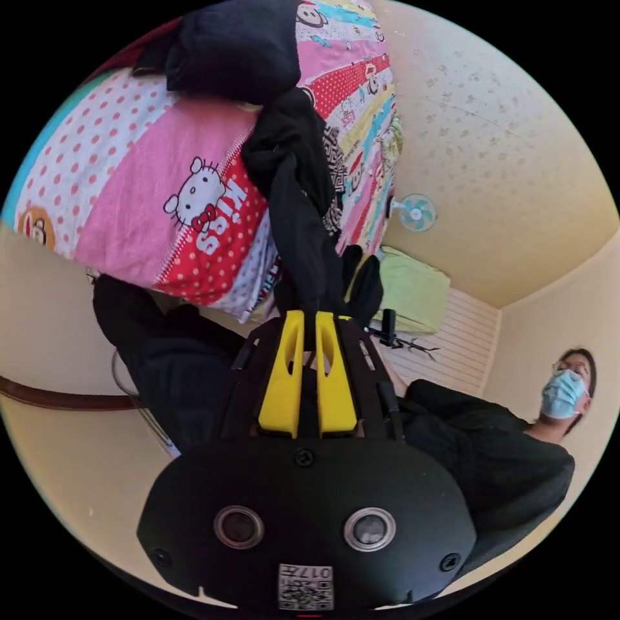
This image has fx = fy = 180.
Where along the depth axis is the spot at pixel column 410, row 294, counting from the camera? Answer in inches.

97.1 inches

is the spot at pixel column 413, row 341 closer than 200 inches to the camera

yes

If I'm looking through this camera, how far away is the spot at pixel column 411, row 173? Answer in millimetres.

1262 millimetres

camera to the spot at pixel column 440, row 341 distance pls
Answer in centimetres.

250.2 centimetres

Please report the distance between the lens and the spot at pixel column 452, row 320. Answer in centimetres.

251.9 centimetres

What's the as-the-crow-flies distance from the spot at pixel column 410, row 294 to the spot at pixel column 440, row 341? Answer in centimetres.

96.0 centimetres

